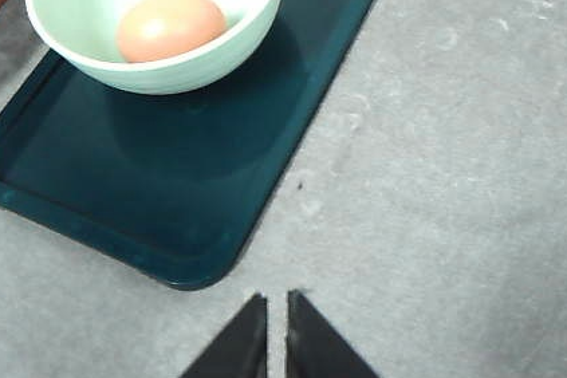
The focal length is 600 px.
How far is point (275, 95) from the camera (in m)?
0.329
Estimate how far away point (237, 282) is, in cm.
28.7
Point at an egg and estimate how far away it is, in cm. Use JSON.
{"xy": [166, 24], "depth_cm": 31.6}
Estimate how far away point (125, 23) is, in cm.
32.7
